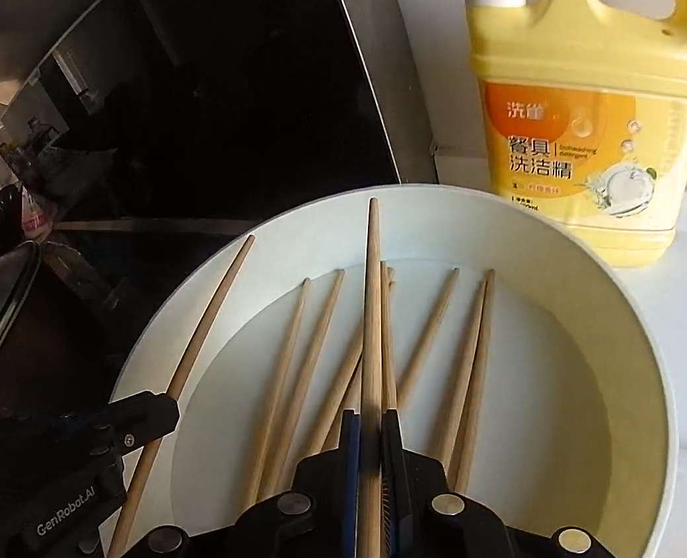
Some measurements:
Depth to the point at <220, 270>, please. Use inches. A rough figure will do. -> approx. 11 inches
Depth to the yellow dish soap pump bottle at pixel <590, 100>, please. Use inches. A rough figure will do. -> approx. 7 inches
Depth to the dark glossy panel at pixel <207, 80>, please. Use inches. A rough figure will do. -> approx. 11 inches
